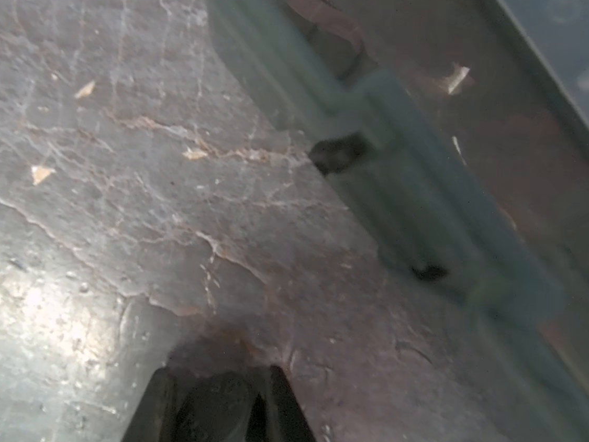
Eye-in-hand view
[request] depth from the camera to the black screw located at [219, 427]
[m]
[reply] Maybe 0.077 metres.
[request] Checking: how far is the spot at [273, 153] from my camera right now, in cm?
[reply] 9.6 centimetres.
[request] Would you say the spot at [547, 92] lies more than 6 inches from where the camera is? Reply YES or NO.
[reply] NO
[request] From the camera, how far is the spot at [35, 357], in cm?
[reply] The camera is 8.7 centimetres from the spot at [35, 357].
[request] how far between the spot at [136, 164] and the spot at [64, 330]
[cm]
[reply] Roughly 4.8 centimetres.
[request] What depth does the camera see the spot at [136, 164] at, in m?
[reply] Close to 0.087 metres.
